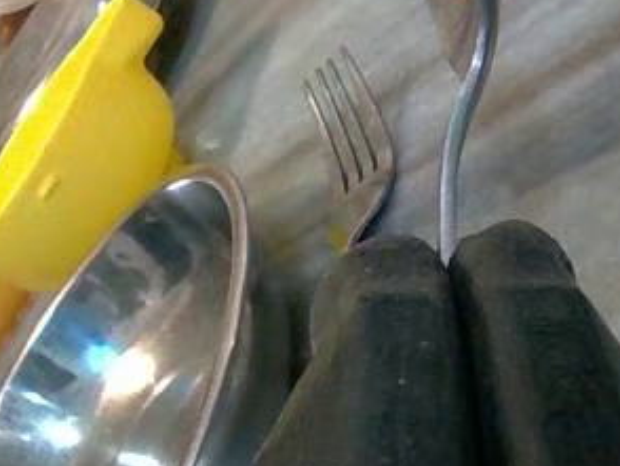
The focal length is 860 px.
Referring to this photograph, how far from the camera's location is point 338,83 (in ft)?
0.898

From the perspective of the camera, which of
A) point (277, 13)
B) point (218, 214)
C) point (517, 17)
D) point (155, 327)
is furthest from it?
point (277, 13)

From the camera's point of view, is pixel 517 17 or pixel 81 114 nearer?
pixel 517 17

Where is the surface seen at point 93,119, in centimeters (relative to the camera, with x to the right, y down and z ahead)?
(-7.5, -4.0, 31.3)

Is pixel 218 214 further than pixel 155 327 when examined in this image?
No

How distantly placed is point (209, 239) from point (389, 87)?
0.217ft

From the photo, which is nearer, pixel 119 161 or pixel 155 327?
pixel 155 327

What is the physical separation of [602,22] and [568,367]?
120 millimetres

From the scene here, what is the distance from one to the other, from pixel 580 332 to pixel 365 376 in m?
0.019

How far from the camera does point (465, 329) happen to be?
0.079 meters

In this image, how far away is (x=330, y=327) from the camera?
76 millimetres

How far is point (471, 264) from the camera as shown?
90mm

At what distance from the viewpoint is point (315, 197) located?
0.241 metres

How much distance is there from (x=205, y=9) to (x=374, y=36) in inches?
9.24

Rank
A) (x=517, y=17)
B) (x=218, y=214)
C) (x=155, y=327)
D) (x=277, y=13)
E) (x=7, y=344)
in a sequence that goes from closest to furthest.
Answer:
(x=517, y=17) < (x=218, y=214) < (x=155, y=327) < (x=277, y=13) < (x=7, y=344)

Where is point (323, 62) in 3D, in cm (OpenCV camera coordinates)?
(0.5, -5.9, 29.6)

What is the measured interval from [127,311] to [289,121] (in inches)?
3.21

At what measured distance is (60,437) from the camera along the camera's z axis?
0.949 feet

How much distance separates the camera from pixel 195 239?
0.252m

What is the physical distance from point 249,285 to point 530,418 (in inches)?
5.21

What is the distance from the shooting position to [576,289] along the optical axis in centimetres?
8.1

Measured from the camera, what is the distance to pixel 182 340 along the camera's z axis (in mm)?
262

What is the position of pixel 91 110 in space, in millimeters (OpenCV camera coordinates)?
(-76, -43, 313)
